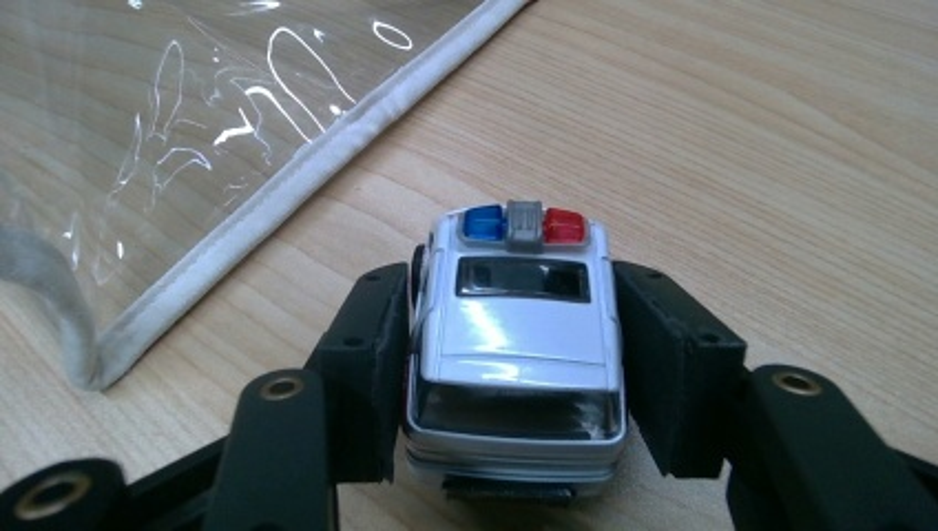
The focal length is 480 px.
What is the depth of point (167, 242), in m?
0.131
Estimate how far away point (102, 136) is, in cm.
15.3
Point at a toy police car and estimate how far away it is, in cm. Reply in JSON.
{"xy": [516, 381], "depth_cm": 7.0}
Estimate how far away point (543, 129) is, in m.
0.153
